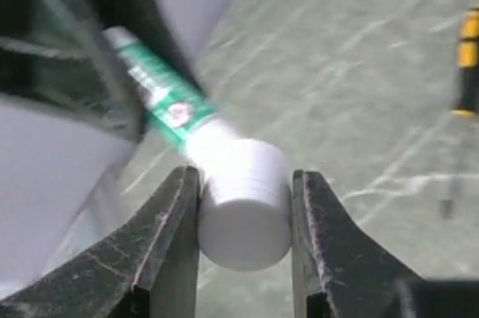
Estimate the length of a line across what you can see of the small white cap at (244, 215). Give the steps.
Actual size ~ 2.8 cm
Opposite edges: (244, 138), (244, 270)
Size in the image = 270 - 138 = 132 px
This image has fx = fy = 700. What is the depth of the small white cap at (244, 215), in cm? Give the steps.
Depth = focal length * actual size / size in the image = 700 * 2.8 / 132 = 14.8 cm
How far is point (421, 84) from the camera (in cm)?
56.3
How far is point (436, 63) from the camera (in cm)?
56.0
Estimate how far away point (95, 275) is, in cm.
8.8
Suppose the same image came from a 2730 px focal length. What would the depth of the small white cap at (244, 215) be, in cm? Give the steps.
Depth = focal length * actual size / size in the image = 2730 * 2.8 / 132 = 57.9 cm
